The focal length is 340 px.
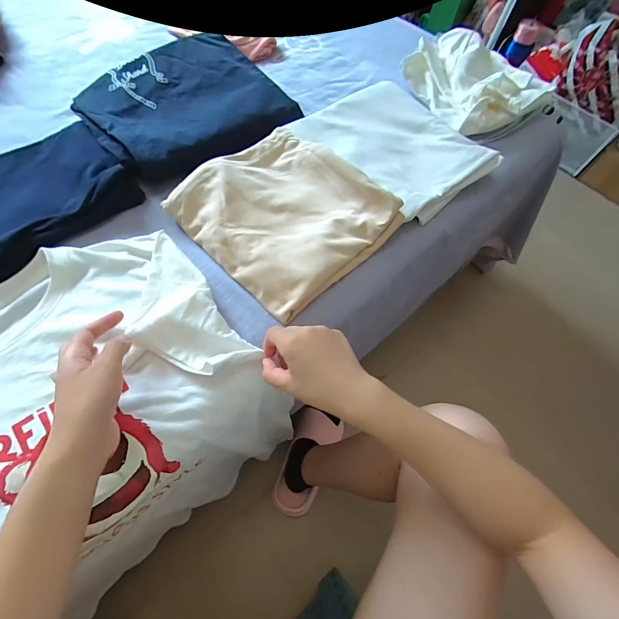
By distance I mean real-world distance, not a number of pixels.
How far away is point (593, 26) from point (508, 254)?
70.2 cm

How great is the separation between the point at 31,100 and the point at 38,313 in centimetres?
40.6

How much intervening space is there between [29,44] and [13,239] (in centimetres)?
47.8

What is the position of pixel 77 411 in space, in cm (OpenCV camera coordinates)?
(-17.0, 7.5, 25.0)

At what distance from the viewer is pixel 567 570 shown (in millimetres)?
255

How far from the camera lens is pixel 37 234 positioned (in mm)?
407

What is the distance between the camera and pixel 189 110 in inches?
20.45

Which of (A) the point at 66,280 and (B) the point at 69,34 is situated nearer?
(A) the point at 66,280

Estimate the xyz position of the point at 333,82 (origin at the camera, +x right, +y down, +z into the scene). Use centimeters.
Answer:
(4.4, -41.4, 62.0)

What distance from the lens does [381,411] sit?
31.1 centimetres

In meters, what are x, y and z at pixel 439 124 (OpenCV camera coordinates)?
(0.202, -0.288, 0.530)

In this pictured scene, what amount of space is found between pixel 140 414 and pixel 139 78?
1.636 feet

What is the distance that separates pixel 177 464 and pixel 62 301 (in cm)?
22.7

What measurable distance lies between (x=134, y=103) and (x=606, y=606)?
2.432 ft

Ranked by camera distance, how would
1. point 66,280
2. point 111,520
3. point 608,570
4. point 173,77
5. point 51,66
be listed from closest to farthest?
point 608,570, point 111,520, point 66,280, point 173,77, point 51,66

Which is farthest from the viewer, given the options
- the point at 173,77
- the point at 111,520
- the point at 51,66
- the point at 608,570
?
the point at 51,66

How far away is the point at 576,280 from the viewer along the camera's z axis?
1.306m

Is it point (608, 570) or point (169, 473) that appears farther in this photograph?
point (169, 473)

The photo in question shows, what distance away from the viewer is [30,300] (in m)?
0.386

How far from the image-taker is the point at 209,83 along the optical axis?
0.543 metres

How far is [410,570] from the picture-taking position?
0.362m

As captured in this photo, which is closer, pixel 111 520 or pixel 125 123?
pixel 111 520

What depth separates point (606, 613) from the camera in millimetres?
228
